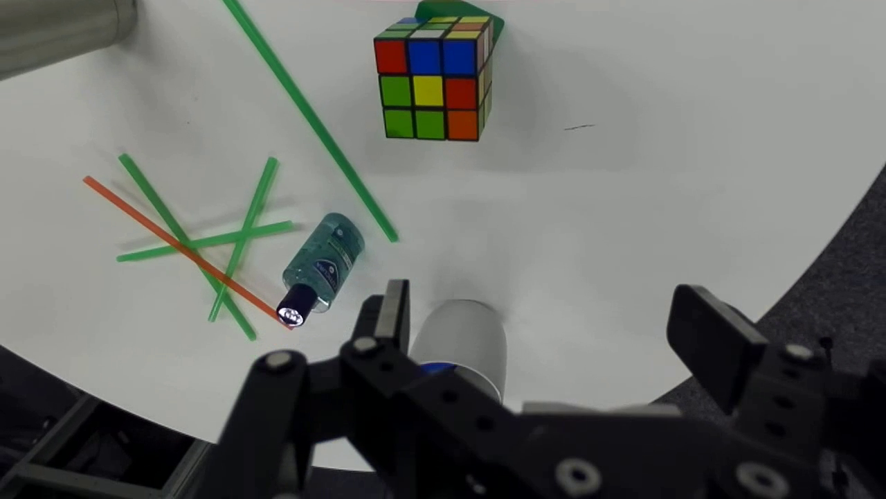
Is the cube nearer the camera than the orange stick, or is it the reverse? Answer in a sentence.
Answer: The cube sits closer.
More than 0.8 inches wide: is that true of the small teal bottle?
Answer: yep
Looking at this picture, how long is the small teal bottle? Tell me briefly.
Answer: Around 4.5 inches long.
